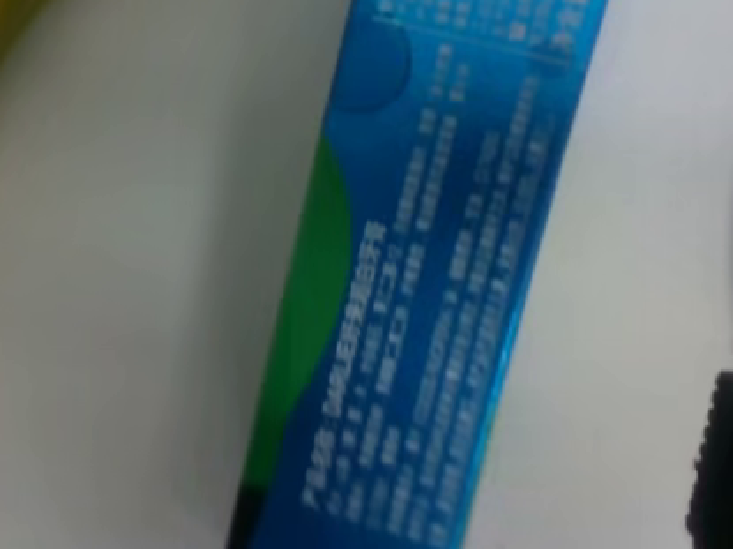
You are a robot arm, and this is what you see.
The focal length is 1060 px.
- The gripper needs to line up with the box at (461, 168); what side-to-side move does that take, in mm? Number only. Count right as positive.
= +26
- In gripper-forward terms, how far away is the box at (461, 168) from the tips, in mm? Number only.
= 66
